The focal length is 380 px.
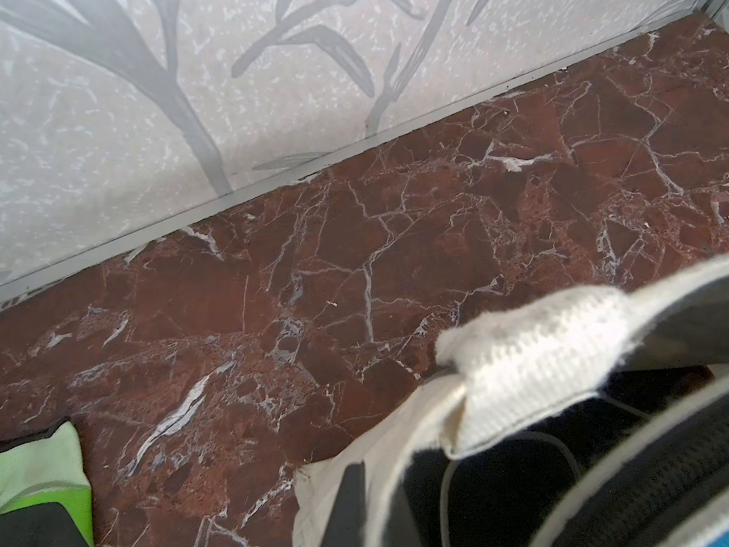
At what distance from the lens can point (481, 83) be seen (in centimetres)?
53.9

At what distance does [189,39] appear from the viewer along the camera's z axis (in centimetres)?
32.9

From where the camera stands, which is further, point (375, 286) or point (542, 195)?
point (542, 195)

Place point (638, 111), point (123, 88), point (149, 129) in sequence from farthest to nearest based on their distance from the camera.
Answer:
point (638, 111) > point (149, 129) > point (123, 88)

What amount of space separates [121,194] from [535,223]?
459mm

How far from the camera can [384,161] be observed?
48.0 centimetres

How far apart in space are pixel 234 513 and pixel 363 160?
0.372 meters

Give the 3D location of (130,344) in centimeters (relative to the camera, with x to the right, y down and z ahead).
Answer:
(-23.5, 6.7, 39.4)

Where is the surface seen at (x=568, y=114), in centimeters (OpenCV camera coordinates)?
(27.3, -19.9, 50.6)

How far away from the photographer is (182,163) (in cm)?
42.3

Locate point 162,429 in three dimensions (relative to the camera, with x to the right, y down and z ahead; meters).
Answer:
(-0.187, 0.135, 0.363)

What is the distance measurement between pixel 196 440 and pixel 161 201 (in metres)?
0.254

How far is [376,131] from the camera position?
20.35 inches

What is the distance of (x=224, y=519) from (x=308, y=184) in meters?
0.329

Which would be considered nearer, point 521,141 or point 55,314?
point 55,314

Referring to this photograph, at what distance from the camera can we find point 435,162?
0.477 m

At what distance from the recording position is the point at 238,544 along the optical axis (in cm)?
32.8

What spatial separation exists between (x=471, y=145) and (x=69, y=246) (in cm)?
48.8

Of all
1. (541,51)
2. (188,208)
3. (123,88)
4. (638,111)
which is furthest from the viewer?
(541,51)

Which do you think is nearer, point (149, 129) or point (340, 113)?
point (149, 129)

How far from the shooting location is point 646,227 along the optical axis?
43.6 cm

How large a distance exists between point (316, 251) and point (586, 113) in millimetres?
400

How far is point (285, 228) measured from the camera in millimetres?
443
